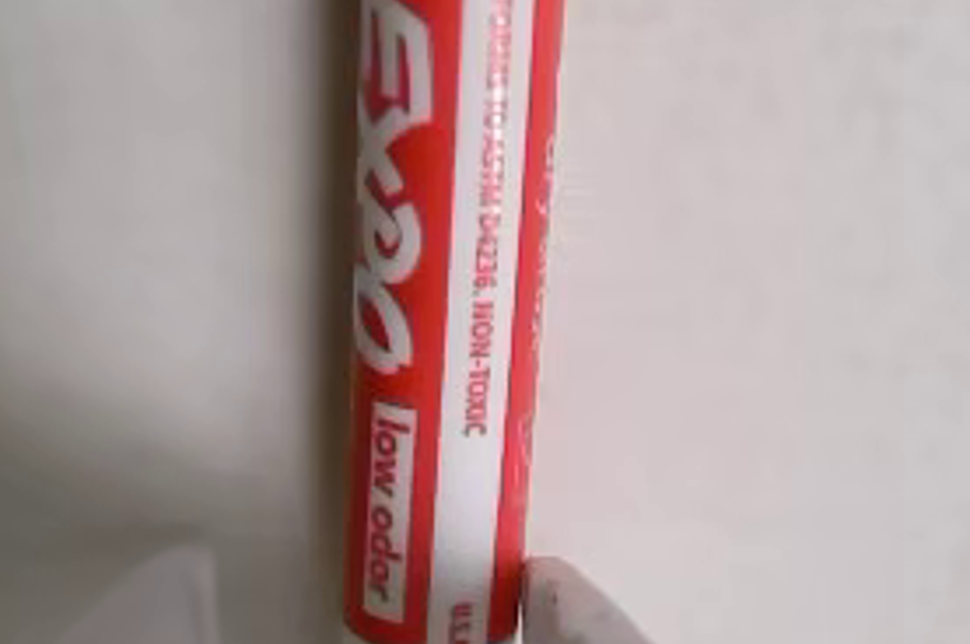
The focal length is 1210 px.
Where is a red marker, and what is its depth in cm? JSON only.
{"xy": [449, 271], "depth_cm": 10.9}
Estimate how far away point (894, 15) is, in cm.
11.1
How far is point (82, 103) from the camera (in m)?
0.113
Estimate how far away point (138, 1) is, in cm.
11.0
